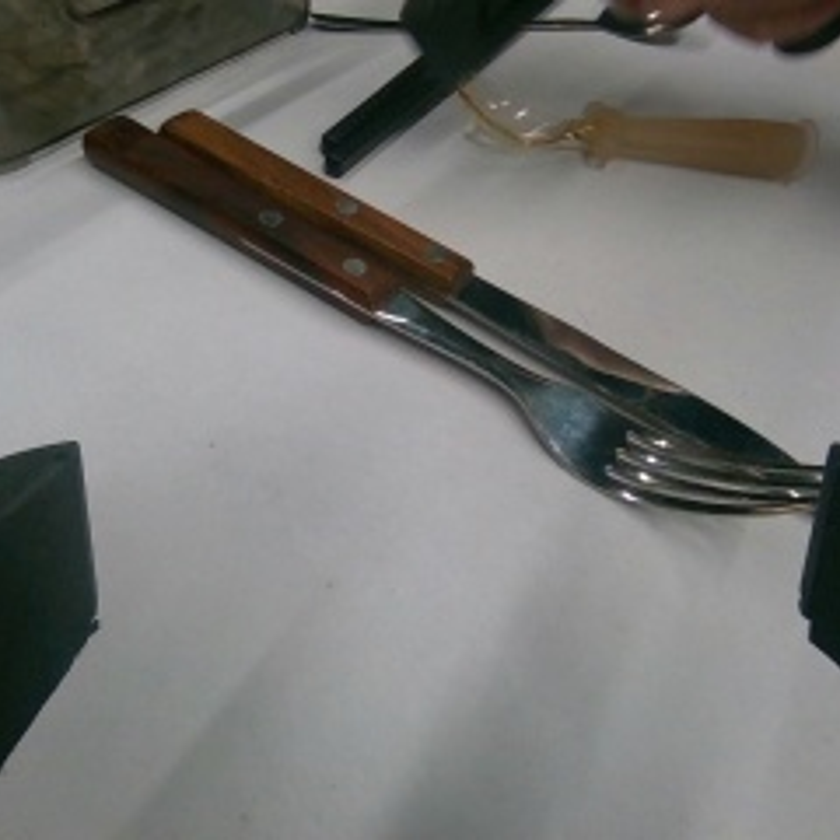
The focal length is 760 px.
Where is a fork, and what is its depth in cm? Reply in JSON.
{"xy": [593, 439], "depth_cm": 17.2}
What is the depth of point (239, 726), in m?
0.126
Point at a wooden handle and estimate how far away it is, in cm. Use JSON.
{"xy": [271, 176], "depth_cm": 20.6}
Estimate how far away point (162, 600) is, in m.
0.137
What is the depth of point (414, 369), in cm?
18.3
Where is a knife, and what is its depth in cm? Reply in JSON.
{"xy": [642, 393], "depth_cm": 18.1}
